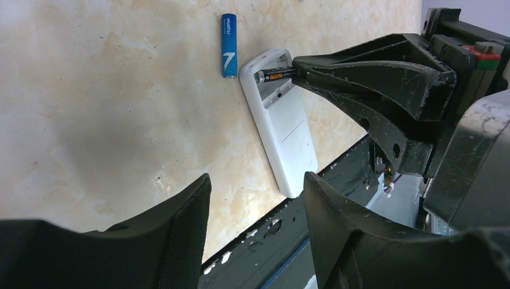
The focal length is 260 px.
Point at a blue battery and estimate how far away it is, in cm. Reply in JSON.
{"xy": [229, 19], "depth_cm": 17.7}
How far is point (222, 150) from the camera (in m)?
0.196
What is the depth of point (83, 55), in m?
0.124
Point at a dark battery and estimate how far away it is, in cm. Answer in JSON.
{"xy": [266, 75], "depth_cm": 19.6}
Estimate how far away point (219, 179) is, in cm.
19.7
